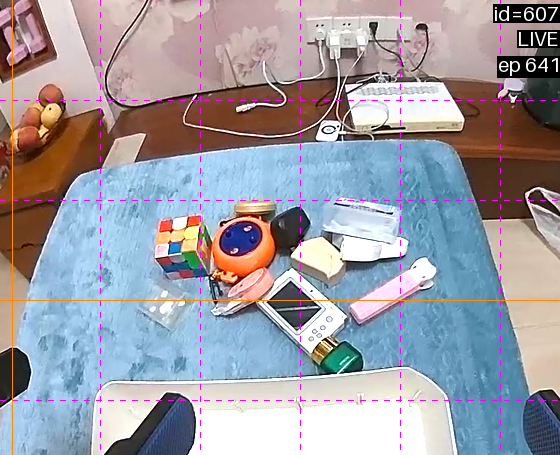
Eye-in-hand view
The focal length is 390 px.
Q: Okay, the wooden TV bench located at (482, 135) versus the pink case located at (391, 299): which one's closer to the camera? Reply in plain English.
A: The pink case sits closer.
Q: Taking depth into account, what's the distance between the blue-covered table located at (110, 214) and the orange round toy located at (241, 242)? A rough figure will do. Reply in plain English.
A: I get 10 in.
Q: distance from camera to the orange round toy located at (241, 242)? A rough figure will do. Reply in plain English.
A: The depth is 18 in.
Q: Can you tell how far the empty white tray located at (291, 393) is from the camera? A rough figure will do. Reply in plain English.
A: Maybe 13 in.
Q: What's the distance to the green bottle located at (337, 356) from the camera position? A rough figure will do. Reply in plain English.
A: Roughly 14 in from the viewpoint.
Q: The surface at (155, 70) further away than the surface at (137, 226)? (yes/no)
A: Yes.
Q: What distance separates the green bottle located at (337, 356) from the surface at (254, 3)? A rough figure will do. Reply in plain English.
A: 43 in or so.
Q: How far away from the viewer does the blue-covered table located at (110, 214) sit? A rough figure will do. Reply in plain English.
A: That's 23 in.
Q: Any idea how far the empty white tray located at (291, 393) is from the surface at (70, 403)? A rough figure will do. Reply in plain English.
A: It's about 11 in.
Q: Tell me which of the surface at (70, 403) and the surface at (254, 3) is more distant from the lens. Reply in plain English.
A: Probably the surface at (254, 3).
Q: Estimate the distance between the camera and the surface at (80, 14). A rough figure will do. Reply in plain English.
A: Maybe 42 in.
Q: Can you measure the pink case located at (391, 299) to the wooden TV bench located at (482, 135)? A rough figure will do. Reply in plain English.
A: Just about 34 in.
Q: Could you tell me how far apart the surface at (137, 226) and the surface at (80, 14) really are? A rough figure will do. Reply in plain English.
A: Somewhere around 39 in.
